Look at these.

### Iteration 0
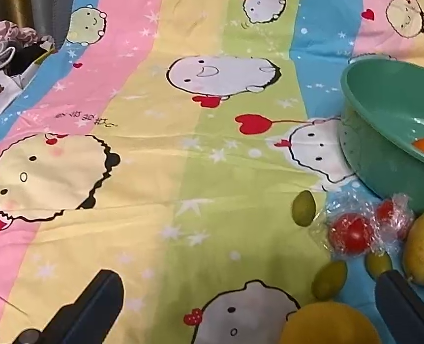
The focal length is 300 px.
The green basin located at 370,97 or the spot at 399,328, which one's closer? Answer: The spot at 399,328
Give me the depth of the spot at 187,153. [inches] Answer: 11.7 in
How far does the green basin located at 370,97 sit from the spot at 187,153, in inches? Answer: 8.7 in
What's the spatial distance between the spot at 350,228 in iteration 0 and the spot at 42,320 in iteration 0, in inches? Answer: 9.2 in

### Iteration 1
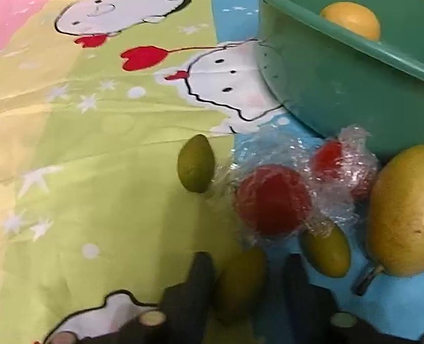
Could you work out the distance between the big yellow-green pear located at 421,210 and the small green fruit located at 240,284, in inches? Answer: 3.0 in
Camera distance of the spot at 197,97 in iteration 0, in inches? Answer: 14.9 in
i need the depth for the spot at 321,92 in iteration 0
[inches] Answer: 15.4 in
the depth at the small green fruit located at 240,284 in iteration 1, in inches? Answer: 4.3 in
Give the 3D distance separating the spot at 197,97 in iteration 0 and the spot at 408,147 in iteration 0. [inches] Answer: 10.4 in
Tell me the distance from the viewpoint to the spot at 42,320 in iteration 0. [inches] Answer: 6.8 in
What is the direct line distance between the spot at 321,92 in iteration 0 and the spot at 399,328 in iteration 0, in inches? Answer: 14.5 in
